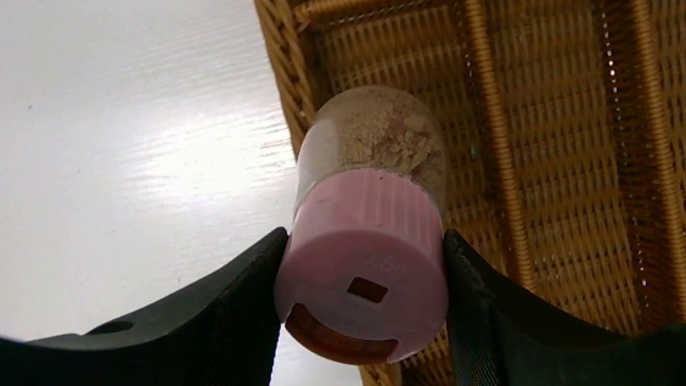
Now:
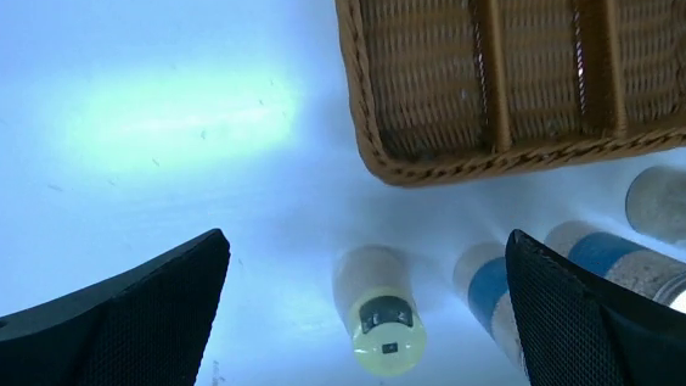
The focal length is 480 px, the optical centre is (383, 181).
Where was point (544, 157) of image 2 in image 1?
out of view
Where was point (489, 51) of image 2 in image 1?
hidden
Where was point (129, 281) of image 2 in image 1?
on the gripper
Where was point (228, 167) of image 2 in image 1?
out of view
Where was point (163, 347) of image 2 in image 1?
on the gripper
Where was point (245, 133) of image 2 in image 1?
hidden
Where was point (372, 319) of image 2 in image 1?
out of view
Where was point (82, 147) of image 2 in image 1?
out of view
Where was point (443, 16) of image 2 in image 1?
[468, 234]
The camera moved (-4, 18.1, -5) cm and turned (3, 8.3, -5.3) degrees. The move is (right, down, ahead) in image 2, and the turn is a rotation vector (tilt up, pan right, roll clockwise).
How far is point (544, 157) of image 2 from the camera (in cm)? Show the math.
Same point in image 1: out of view, so can't triangulate
Depth ≈ 33.5 cm
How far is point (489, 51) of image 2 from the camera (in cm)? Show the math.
Same point in image 1: hidden, so can't triangulate
Depth ≈ 33.7 cm
